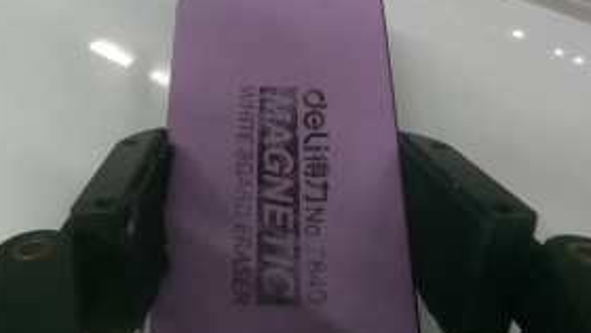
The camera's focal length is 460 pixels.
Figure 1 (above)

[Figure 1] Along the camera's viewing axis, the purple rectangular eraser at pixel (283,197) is 84 mm out.
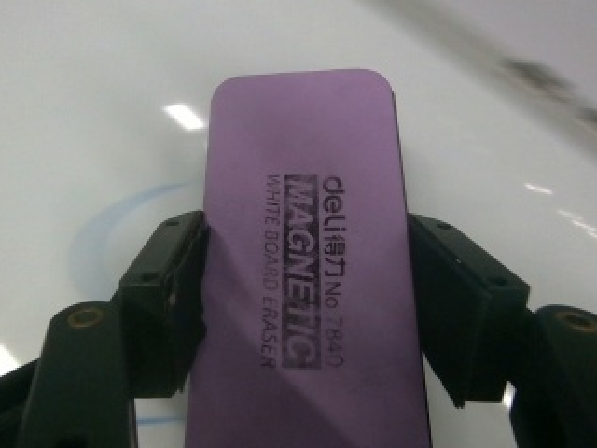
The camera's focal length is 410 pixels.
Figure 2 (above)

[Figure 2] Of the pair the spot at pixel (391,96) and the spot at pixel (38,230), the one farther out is the spot at pixel (38,230).
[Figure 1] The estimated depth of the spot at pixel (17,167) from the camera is 120 mm.
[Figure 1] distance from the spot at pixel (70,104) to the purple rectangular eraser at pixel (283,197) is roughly 81 mm
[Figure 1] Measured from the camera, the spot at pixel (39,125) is 125 mm away.
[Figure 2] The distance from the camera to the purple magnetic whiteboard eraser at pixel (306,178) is 89 mm.
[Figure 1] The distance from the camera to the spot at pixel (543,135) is 138 mm.
